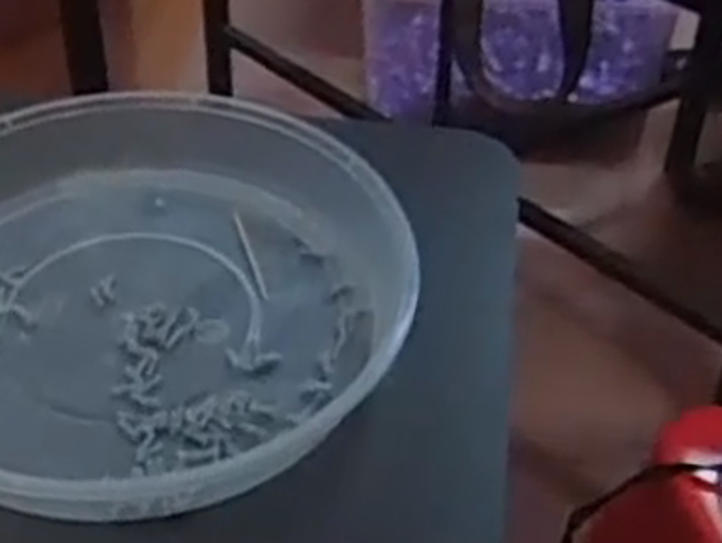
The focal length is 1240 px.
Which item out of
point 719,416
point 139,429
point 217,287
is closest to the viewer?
point 139,429

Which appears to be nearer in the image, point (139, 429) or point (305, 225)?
point (139, 429)

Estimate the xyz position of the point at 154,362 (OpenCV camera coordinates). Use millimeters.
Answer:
(-84, 37, 503)

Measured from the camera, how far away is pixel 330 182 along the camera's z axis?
563mm

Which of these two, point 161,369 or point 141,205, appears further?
point 141,205

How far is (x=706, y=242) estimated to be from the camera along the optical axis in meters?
1.754

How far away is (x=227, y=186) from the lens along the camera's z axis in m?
0.589

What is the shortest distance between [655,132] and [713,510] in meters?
1.153

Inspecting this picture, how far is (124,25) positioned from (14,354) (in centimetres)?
128.1

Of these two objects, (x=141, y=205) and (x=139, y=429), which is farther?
(x=141, y=205)

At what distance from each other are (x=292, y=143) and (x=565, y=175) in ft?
4.470

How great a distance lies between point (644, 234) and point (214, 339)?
52.02 inches

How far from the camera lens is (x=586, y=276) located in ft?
5.194

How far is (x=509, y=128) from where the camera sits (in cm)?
183.3

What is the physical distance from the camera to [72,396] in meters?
0.490

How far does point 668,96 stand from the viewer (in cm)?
181.3

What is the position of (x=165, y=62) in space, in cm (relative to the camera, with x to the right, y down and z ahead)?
(-28.5, -30.5, 177.8)

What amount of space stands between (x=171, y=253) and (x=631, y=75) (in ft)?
4.793

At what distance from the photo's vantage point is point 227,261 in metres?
0.552

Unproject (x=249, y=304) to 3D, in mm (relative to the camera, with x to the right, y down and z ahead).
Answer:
(-48, 14, 530)

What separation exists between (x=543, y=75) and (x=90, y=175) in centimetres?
146.4

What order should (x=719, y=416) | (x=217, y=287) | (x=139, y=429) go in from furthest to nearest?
1. (x=719, y=416)
2. (x=217, y=287)
3. (x=139, y=429)

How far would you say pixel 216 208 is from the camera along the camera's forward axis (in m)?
0.580
